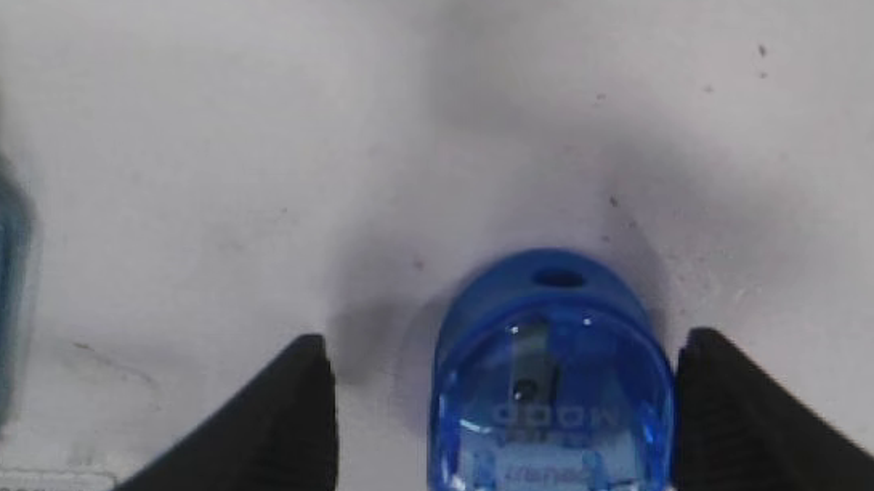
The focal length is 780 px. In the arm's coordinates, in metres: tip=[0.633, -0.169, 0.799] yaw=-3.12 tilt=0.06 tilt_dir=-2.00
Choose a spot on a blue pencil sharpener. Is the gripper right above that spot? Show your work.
Blue pencil sharpener: at (550, 408)
Where the gripper would land: (500, 354)
Gap right in the image ≈ 0.007 m
Gap up in the image ≈ -0.003 m
Image right, in the arm's axes = (cos(yaw), sin(yaw)) = (cos(-3.12), sin(-3.12)) = (-1.000, -0.022)
Image up, in the arm's axes = (-sin(yaw), cos(yaw)) = (0.022, -1.000)
Move = gap right × image right + gap up × image up = 0.007 × (-1.000, -0.022) + (-0.003) × (0.022, -1.000) = (-0.007, 0.003) m
Goal = tip + move = (0.633, -0.169) + (-0.007, 0.003) = (0.626, -0.166) m
Length of the move = √((-0.007)² + 0.003²) = 0.008 m
Lined up (within 0.02 m)? 0.008 < 0.02, so yes
